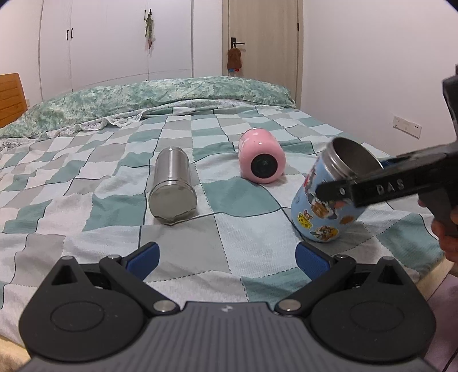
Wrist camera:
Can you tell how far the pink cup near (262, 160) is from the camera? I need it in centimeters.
35.8 cm or so.

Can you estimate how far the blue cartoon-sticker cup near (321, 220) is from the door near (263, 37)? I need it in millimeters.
2349 mm or so.

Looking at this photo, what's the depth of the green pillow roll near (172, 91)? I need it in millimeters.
Roughly 922 mm.

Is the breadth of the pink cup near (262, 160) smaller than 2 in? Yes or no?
no

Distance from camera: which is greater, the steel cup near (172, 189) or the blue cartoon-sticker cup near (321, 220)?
The steel cup is the more distant one.

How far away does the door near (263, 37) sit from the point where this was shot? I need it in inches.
Estimated at 72.5 in.

